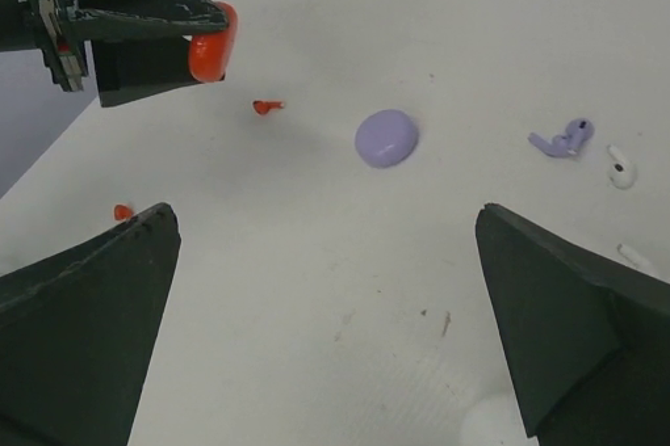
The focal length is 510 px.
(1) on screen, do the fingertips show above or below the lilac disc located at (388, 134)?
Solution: The fingertips appear below the lilac disc located at (388, 134) in the camera image.
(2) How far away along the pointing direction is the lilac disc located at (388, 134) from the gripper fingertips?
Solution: I'd say 0.184 m.
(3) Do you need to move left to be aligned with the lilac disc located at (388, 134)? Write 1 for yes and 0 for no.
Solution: 0
